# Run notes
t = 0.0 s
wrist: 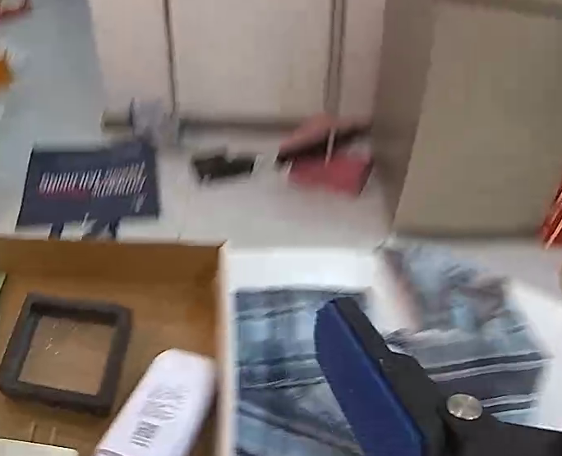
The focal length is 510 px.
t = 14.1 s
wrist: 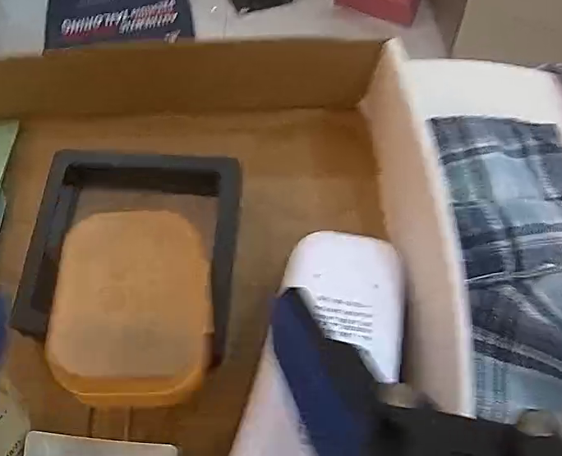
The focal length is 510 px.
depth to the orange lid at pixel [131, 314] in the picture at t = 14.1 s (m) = 0.13
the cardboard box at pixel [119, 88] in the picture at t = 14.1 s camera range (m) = 0.18
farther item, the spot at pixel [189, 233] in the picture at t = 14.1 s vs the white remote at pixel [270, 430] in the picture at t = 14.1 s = spot at pixel [189, 233] in the picture at t = 14.1 s
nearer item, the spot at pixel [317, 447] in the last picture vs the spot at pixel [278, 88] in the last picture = spot at pixel [317, 447] in the last picture
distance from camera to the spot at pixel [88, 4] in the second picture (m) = 1.32
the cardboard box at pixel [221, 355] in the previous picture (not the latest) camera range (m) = 0.28
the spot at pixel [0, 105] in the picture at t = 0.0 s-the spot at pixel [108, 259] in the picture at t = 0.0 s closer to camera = spot at pixel [108, 259] in the picture at t = 0.0 s
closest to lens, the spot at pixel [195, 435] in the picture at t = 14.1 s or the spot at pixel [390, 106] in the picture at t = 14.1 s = spot at pixel [195, 435] in the picture at t = 14.1 s
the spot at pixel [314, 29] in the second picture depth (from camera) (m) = 1.29
